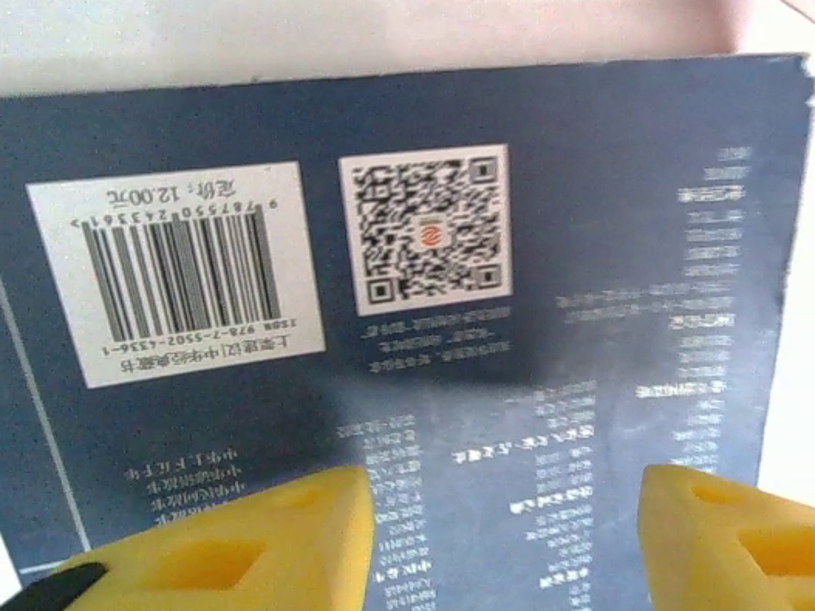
Prompt: How far does the white strip at x=5, y=300 lie from the point of view of this shot? Give it in inches. Number only.
Response: 3.2

Prompt: Please report the left/right offset of the white strip at x=5, y=300 from the gripper. Give it in inches. Number only. Positive means right.
Response: -2.6

